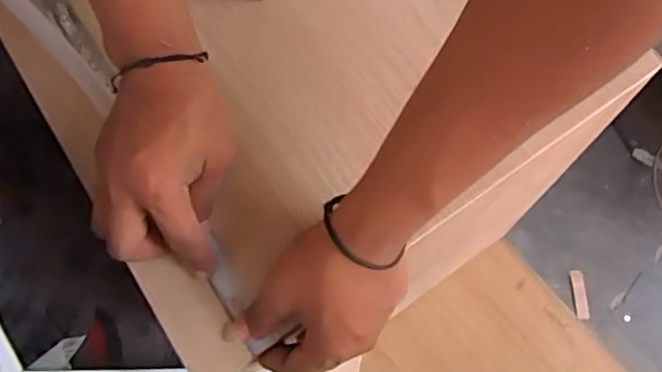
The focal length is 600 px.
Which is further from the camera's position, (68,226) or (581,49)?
(68,226)

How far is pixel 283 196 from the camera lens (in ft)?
1.39

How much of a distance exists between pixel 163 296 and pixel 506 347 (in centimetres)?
77.5

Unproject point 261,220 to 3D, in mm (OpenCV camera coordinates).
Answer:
(-46, 23, 419)

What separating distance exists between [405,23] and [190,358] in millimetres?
279

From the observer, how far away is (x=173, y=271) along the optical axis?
0.42m

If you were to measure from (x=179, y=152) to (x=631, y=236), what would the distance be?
1036 millimetres

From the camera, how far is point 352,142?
421 millimetres

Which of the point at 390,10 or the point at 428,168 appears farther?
the point at 390,10

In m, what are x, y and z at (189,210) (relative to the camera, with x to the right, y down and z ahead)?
(-0.085, 0.014, 0.379)

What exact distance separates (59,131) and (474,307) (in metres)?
0.82

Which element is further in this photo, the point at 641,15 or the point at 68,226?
the point at 68,226

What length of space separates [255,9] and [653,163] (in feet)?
3.28

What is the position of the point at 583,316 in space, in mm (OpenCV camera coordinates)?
(478, 247, 1109)

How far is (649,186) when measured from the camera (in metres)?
1.15

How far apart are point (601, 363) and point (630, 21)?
958 millimetres

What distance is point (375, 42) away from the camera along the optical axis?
44.5 centimetres

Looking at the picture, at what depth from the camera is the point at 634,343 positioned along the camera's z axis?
1.09 meters

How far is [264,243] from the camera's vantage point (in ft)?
1.37

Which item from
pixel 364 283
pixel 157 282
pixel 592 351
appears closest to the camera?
pixel 364 283

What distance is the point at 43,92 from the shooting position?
0.46 metres

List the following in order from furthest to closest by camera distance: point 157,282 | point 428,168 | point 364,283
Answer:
point 157,282 → point 364,283 → point 428,168

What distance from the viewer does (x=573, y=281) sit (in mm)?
1126
